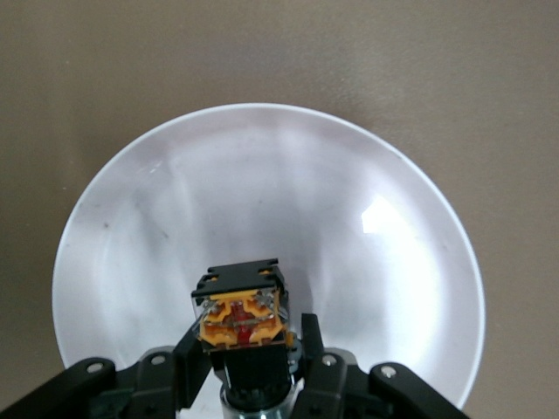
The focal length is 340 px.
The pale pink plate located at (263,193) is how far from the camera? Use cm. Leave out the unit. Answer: 14.4
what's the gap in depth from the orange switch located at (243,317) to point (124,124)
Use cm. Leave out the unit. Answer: 3.1
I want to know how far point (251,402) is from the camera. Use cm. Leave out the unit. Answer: 12.3
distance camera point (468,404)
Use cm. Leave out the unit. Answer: 16.3
